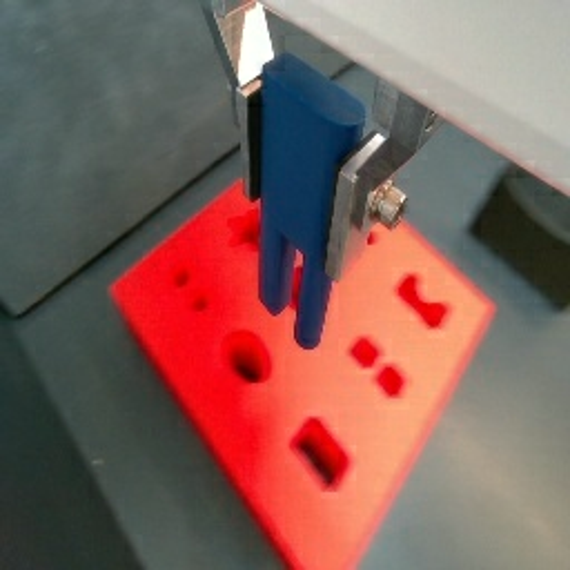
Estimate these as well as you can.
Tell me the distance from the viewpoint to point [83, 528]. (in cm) It's roughly 21.0 centimeters from the lens.
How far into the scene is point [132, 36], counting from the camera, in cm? I'd estimate 34.3 centimeters.
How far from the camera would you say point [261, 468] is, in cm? Roughly 23.0 centimeters.
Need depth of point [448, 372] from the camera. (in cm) 27.2 centimeters from the camera.
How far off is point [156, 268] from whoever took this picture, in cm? I'd say 29.0 centimeters.
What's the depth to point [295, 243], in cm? Close to 14.5 centimeters.
